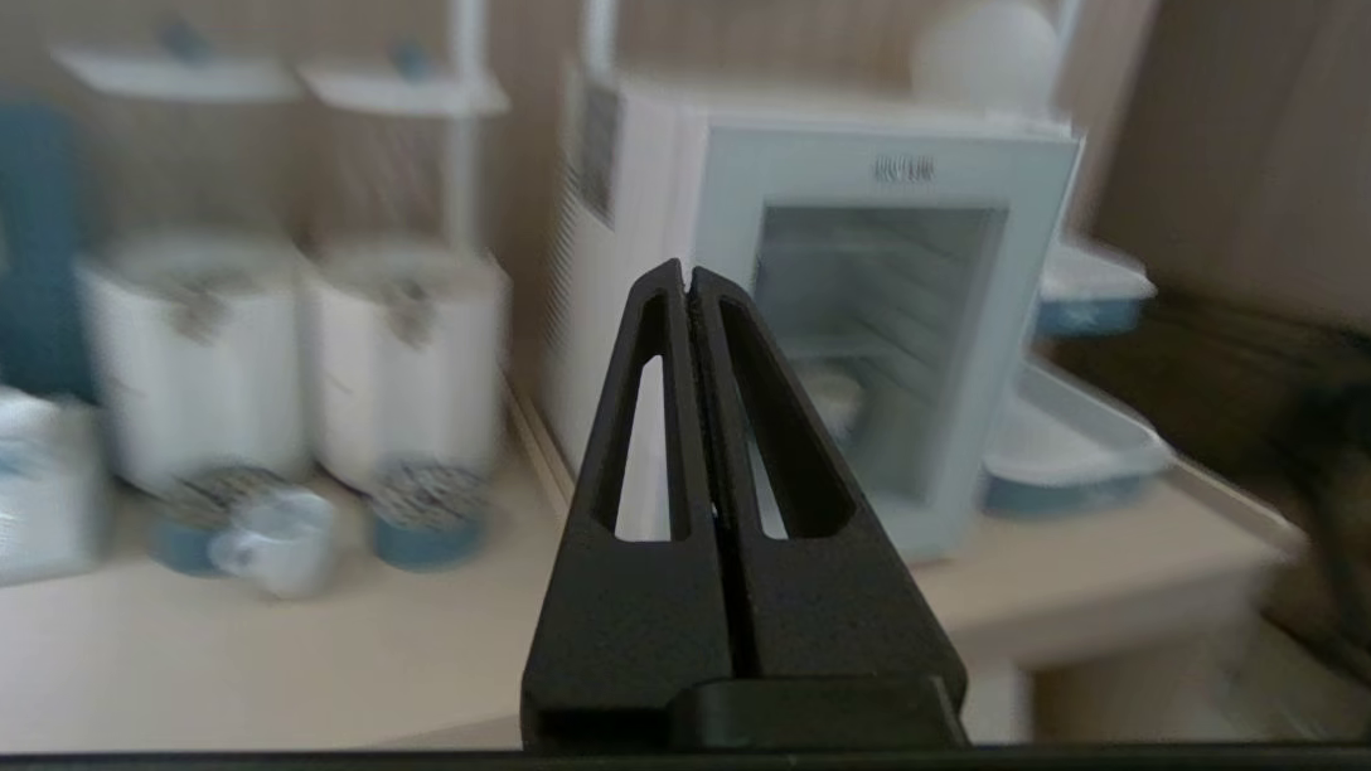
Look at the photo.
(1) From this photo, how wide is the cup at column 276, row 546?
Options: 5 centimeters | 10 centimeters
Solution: 10 centimeters
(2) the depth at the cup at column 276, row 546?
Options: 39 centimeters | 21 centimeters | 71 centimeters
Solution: 71 centimeters
